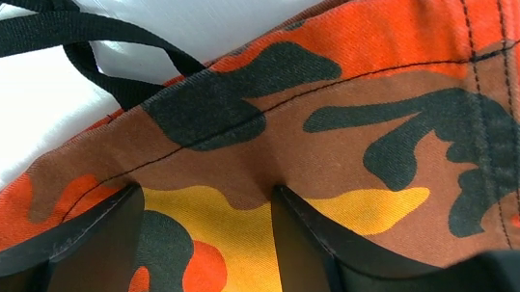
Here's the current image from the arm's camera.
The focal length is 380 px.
- Sighting down the gripper, is the orange camouflage-print fabric trousers at x=384, y=103 within 40 millimeters of that line? Answer yes or no.
- No.
- What's the remaining forward stroke to the black strap at x=61, y=24 (mm)?
- 19 millimeters.
- Relative to the gripper, how far over to the left or right is the black strap at x=61, y=24 (mm)?
- 43 millimeters left.
